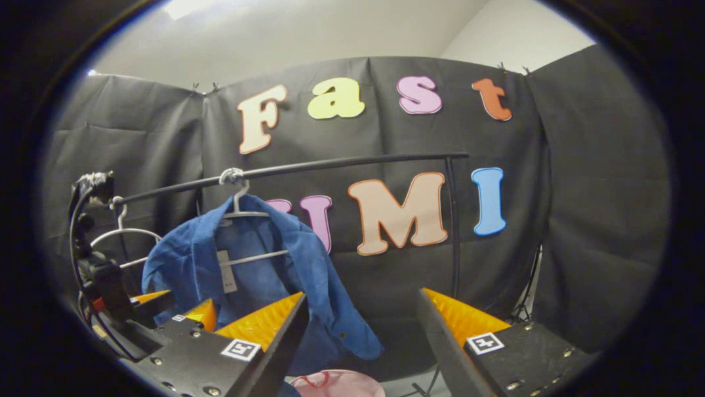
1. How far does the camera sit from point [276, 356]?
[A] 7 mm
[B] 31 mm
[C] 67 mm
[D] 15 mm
[C] 67 mm
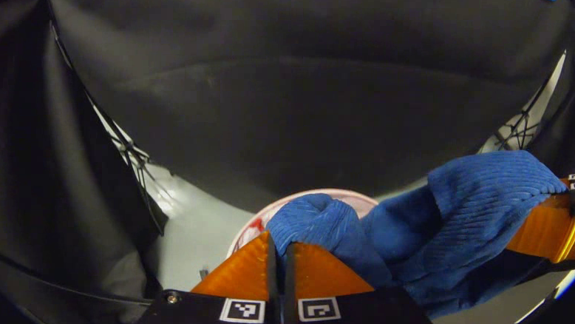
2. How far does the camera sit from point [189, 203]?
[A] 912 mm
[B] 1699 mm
[A] 912 mm
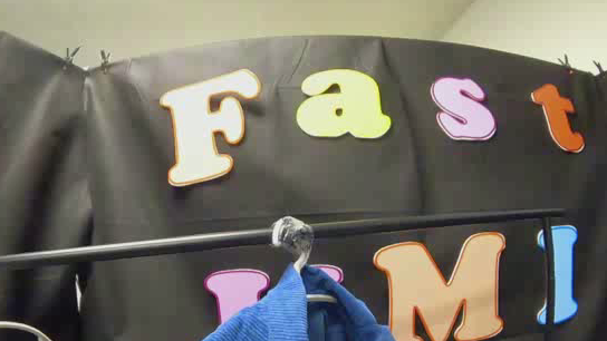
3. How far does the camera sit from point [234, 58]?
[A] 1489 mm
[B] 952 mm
[B] 952 mm
